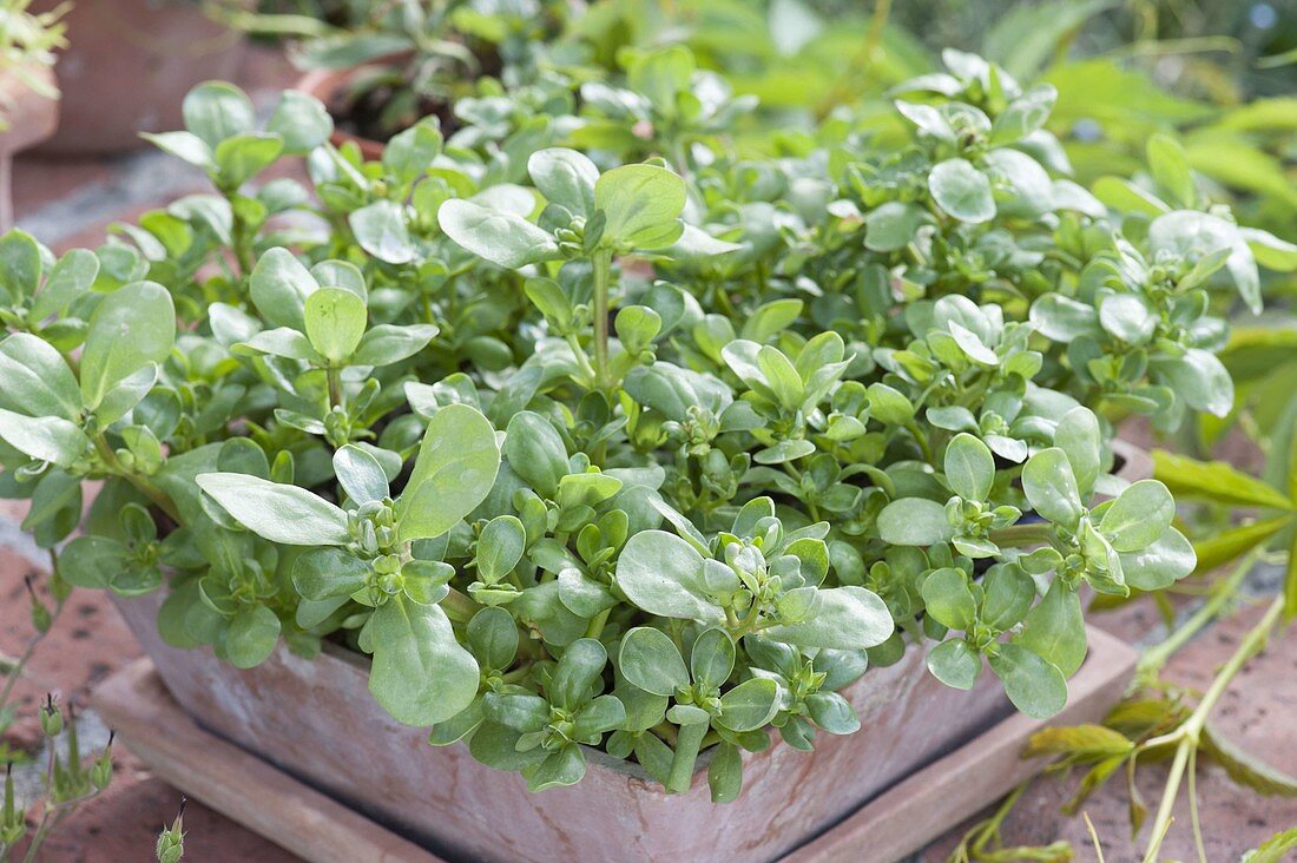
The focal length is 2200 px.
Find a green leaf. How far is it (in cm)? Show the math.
Position in the image: (276, 509)
Endpoints: (195, 480), (350, 537)
Apparent size = sqrt((350 - 195)**2 + (537 - 480)**2) = 165 px
Actual size ~ 3.5 cm
Distance = focal length * actual size / apparent size = 2200 * 3.5 / 165 = 46.7 cm
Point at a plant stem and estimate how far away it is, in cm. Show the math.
Position in the image: (600, 316)
Endpoints: (600, 249), (600, 388)
Apparent size = 388 - 249 = 139 px
Actual size ~ 3.4 cm
Distance = focal length * actual size / apparent size = 2200 * 3.4 / 139 = 53.8 cm
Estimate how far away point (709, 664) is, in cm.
49.3
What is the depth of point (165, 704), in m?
0.632
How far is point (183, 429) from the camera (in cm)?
56.8
